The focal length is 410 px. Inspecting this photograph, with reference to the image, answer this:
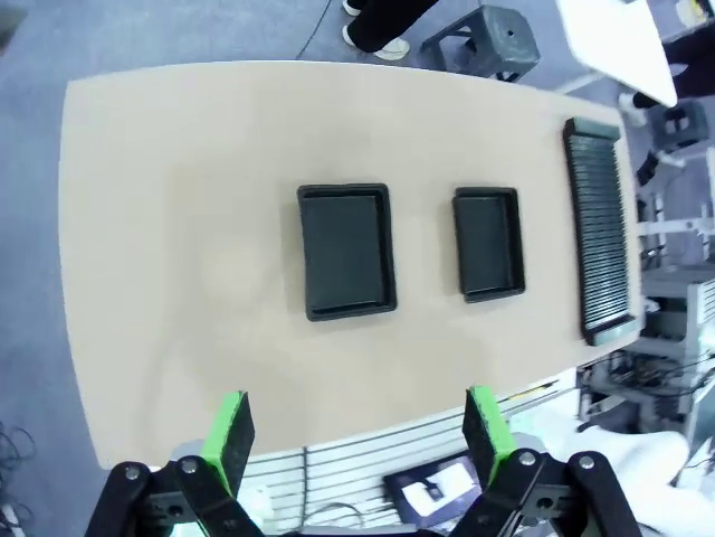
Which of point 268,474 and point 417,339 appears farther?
point 268,474

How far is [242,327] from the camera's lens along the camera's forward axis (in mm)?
552

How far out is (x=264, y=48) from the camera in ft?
4.478

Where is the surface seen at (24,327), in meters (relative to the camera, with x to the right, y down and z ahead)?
(-1.210, 0.194, 1.095)

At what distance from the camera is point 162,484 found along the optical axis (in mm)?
91

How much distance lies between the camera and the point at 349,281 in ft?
1.973

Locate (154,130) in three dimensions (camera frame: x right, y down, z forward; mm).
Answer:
(-289, -204, 500)

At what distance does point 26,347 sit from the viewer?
109.7cm

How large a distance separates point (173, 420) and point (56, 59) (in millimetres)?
1491

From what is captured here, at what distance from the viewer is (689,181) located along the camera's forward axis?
2587 millimetres

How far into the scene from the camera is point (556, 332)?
0.753 meters

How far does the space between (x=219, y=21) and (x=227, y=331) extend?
1.355 metres

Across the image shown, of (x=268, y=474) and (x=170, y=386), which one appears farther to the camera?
(x=268, y=474)

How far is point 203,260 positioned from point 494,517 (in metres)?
0.520

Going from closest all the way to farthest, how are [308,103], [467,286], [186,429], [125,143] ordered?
[125,143] < [186,429] < [308,103] < [467,286]

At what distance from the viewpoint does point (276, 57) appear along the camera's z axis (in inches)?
54.39

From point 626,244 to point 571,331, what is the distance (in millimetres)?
266

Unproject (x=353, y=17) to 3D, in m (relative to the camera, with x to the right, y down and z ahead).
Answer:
(-0.017, -1.094, 1.486)

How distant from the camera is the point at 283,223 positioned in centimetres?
56.7

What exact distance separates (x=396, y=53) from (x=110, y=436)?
5.430 ft

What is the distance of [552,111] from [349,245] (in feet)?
1.773

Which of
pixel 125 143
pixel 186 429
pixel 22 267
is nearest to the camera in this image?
pixel 125 143
